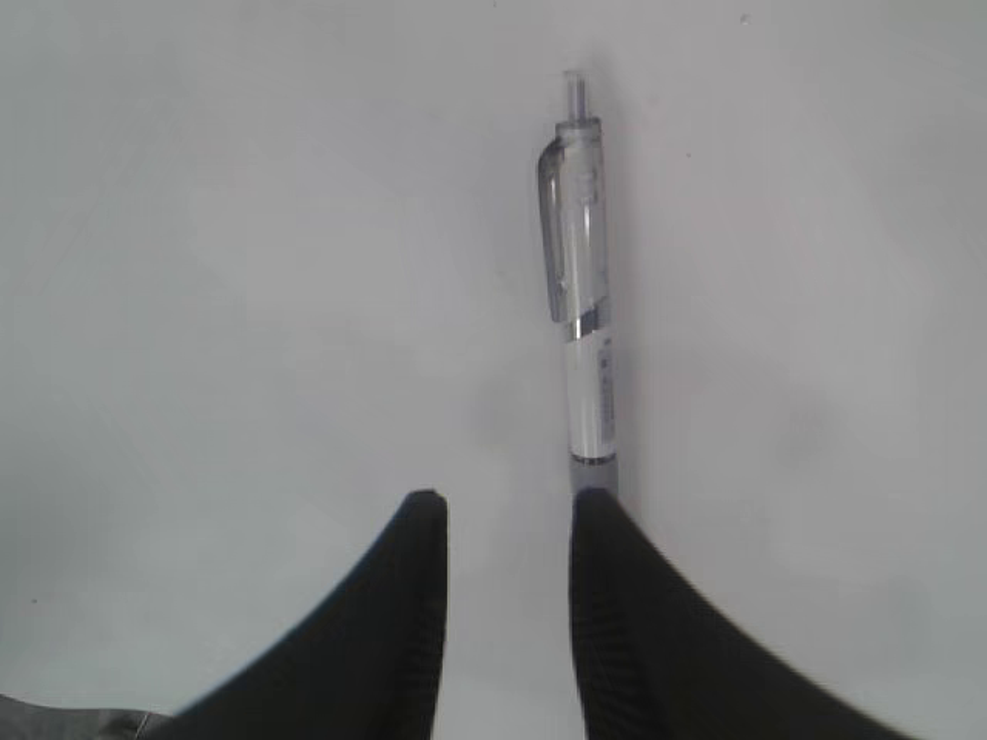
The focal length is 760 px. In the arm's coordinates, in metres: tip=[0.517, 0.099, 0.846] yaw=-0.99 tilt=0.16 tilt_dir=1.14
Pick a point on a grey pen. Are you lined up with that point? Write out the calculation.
Grey pen: pixel (571, 162)
Spot straight below the gripper: (530, 393)
Gap right in the picture ≈ 0.009 m
Gap up in the picture ≈ 0.059 m
Picture right, in the arm's axes = (cos(yaw), sin(yaw)) = (cos(-0.99), sin(-0.99)) = (0.549, -0.836)
Picture up, in the arm's axes = (-sin(yaw), cos(yaw)) = (0.836, 0.549)
Move = gap right × picture right + gap up × picture up = 0.009 × (0.549, -0.836) + 0.059 × (0.836, 0.549) = (0.054, 0.025) m
New position = tip + move = (0.517, 0.099) + (0.054, 0.025) = (0.571, 0.124) m
Distance to move = √(0.054² + 0.025²) = 0.060 m
Lined up (within 0.02 m)? 0.060 ≥ 0.02, so no
